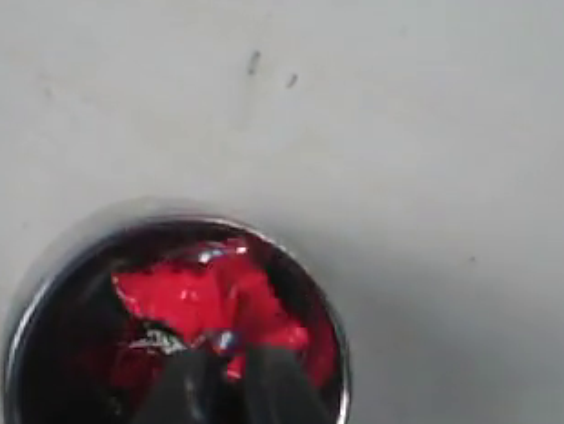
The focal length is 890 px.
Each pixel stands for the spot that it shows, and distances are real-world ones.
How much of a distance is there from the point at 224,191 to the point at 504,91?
0.088 m

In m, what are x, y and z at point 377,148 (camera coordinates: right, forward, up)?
(0.027, 0.258, 0.018)

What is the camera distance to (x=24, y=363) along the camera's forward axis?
0.550 ft

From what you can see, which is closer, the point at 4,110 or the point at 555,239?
the point at 4,110

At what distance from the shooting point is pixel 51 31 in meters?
0.238

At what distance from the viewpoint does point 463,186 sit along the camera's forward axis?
0.864 ft

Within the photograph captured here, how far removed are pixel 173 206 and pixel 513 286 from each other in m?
0.102

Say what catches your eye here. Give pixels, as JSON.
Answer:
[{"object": "candy", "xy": [215, 299]}]

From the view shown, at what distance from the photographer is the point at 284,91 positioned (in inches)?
9.92

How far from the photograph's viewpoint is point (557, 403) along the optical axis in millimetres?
270

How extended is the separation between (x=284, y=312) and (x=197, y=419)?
0.086 m

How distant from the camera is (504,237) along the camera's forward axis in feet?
0.874

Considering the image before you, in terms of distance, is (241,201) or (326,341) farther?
(241,201)

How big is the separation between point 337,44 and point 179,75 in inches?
1.83

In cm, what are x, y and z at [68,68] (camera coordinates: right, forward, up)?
(-5.8, 23.9, 3.9)

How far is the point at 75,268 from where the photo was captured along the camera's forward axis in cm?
16.9

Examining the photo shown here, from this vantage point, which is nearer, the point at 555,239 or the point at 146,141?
the point at 146,141

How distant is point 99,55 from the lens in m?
0.241
